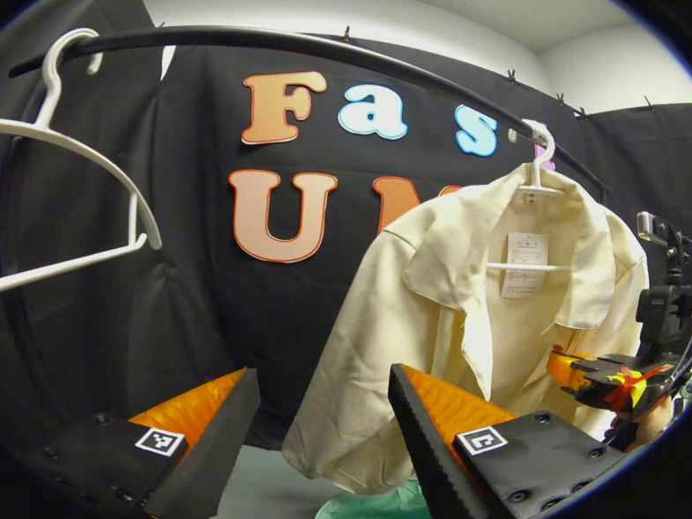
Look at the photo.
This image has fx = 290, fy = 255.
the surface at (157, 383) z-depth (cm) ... 67.9
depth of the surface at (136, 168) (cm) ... 64.2
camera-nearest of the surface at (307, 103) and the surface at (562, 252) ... surface at (562, 252)
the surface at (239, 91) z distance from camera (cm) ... 76.5
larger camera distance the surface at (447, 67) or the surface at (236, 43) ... surface at (447, 67)
